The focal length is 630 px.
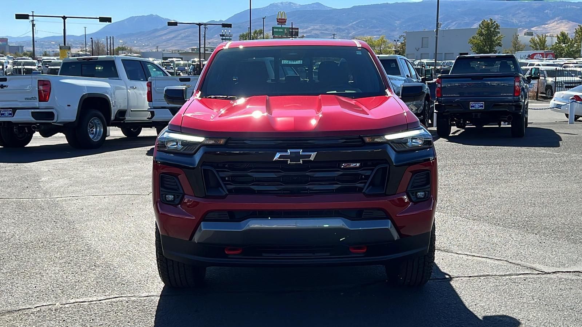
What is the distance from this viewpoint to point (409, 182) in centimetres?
389

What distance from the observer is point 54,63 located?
42.4 m

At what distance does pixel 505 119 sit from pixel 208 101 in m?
10.9

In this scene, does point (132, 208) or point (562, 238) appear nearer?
point (562, 238)

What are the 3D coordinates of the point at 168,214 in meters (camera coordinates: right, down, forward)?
(-0.76, 0.32, 3.94)

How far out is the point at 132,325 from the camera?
396cm

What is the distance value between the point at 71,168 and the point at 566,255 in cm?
787

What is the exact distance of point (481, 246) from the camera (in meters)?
5.70

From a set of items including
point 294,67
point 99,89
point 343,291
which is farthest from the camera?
point 99,89

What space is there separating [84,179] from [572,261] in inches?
268

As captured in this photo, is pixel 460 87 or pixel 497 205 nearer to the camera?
pixel 497 205

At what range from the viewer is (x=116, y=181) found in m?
9.15

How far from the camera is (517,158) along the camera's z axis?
36.8 feet

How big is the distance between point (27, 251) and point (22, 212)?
5.84 feet

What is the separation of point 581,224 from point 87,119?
960 centimetres

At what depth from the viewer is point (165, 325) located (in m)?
3.95

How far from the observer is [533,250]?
18.2ft

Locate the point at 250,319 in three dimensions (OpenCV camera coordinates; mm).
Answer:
(-256, 992, 4039)

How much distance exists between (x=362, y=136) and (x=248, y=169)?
728mm

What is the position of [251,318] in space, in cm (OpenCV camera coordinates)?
(-25, 99, 405)

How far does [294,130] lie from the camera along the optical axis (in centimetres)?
386

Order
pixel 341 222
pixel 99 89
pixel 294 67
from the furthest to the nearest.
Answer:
1. pixel 99 89
2. pixel 294 67
3. pixel 341 222

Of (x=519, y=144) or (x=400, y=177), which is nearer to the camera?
(x=400, y=177)
